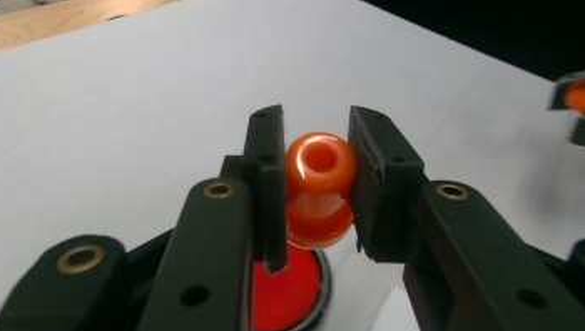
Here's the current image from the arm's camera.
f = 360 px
Q1. The spot at pixel (417, 201) closer than the spot at pixel (82, 216)? (Y/N)
A1. Y.

Q2. how far away is the spot at pixel (430, 112) from the orange knob located at (320, 186)
Report lengths in centimetres. Digits only.
A2. 25.0

Q3. Looking from the camera, how much further away is the spot at pixel (281, 281) than the orange knob located at (320, 186) (centimetres)? Digits only.
A3. 7.5

Q4. Which sits closer to the camera, the spot at pixel (513, 22) or the spot at pixel (430, 112), in this frame?
A4. spot at pixel (430, 112)

Q5. Quick one: depth of the spot at pixel (2, 236) (centimetres)? Digits only.
A5. 17.5

Q6. distance from camera to the spot at pixel (198, 99) (centimetres)? Digits only.
A6. 27.4

Q7. In the actual world, the spot at pixel (2, 236) is how far from the spot at pixel (198, 99) (centimetres)? Digits only.
A7. 14.8

